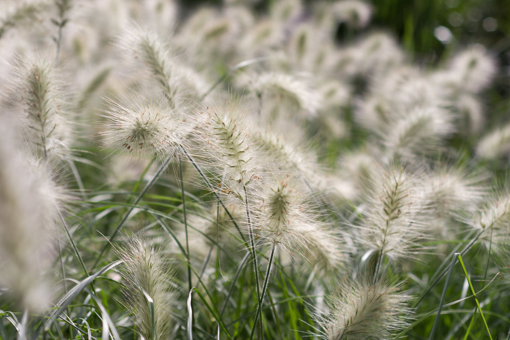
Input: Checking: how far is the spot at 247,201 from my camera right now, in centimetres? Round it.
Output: Approximately 40 centimetres
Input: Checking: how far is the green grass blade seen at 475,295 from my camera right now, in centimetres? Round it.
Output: Approximately 39 centimetres
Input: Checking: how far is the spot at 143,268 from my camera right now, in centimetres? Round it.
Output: Approximately 38 centimetres
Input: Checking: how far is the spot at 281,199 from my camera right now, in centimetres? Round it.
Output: Approximately 38 centimetres
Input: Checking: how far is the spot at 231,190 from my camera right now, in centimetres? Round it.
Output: Approximately 39 centimetres
